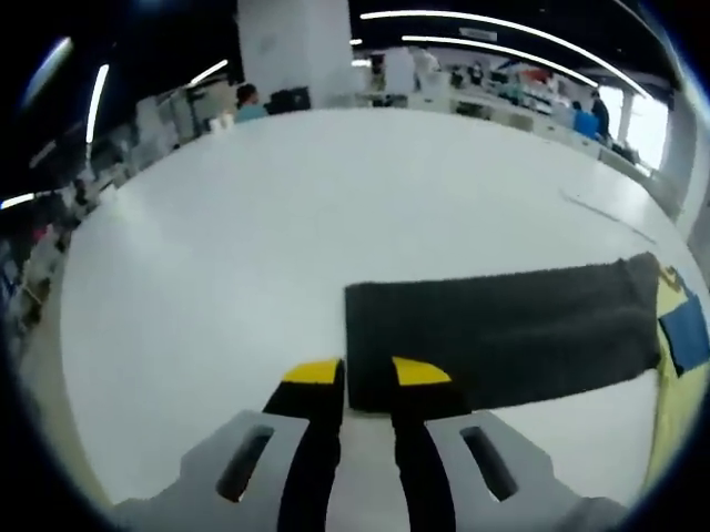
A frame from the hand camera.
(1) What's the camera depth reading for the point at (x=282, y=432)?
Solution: 56 millimetres
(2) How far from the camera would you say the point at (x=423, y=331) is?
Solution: 130 millimetres
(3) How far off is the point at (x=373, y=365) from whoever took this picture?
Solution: 117 millimetres
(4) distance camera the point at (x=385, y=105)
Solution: 3350 millimetres
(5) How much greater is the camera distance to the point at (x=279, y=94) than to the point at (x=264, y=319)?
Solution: 1576 millimetres
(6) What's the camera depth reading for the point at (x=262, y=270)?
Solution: 184 millimetres
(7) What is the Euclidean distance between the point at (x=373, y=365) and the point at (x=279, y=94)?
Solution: 2439 millimetres
